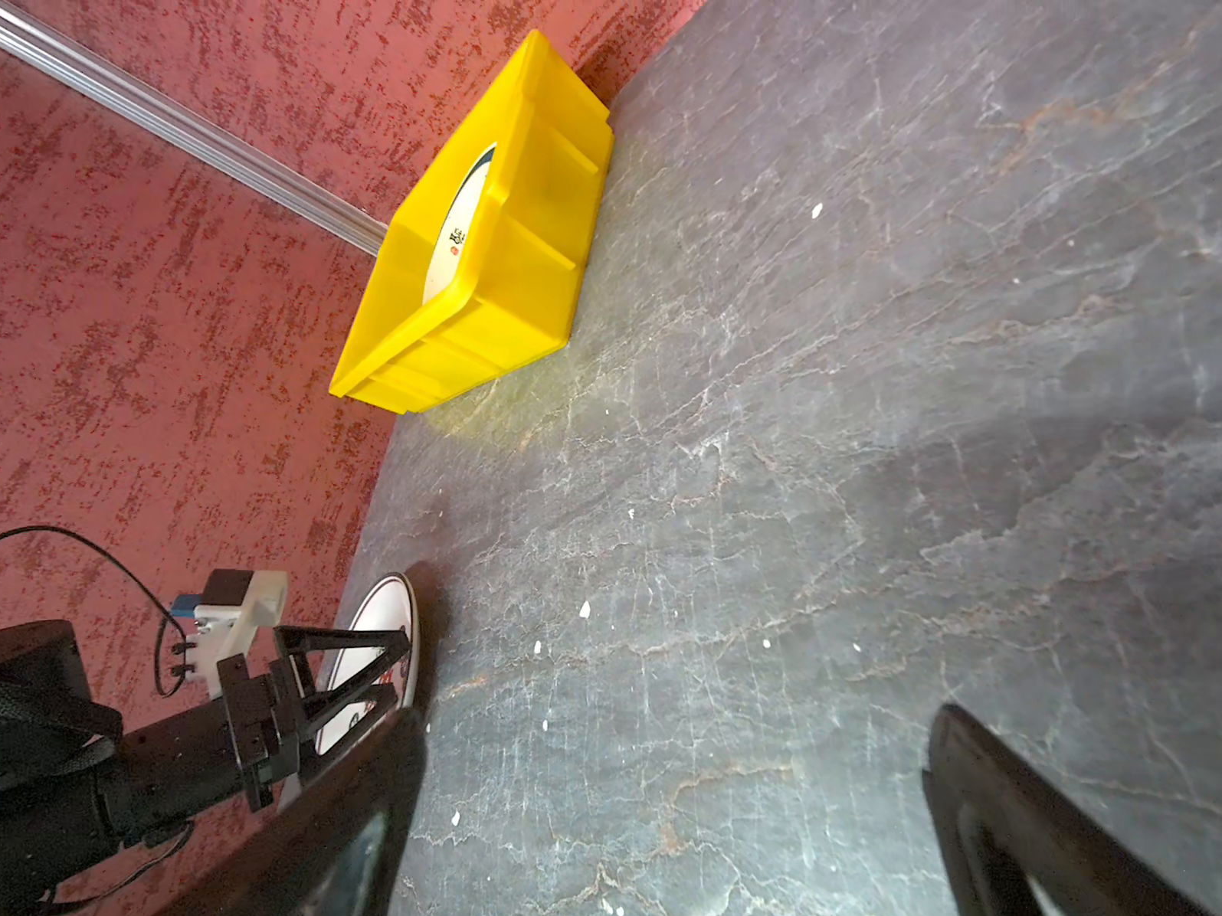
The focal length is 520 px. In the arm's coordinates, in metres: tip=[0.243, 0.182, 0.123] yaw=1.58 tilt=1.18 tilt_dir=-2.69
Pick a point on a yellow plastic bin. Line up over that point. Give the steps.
Yellow plastic bin: pixel (470, 301)
Spot straight below the gripper: (916, 749)
Offset right in the image ≈ -0.212 m
Offset up in the image ≈ 0.263 m
Image right, in the arm's axes = (cos(yaw), sin(yaw)) = (cos(1.58), sin(1.58)) = (-0.009, 1.000)
Image up, in the arm's axes = (-sin(yaw), cos(yaw)) = (-1.000, -0.009)
Move = offset right * image right + offset up * image up = -0.212 * (-0.009, 1.000) + 0.263 * (-1.000, -0.009) = (-0.261, -0.214) m
New position = tip + move = (0.243, 0.182) + (-0.261, -0.214) = (-0.018, -0.032) m
Length of the move = sqrt((-0.261)^2 + (-0.214)^2) = 0.338 m
Lined up already (within 0.02 m)? 0.338 >= 0.02, so no
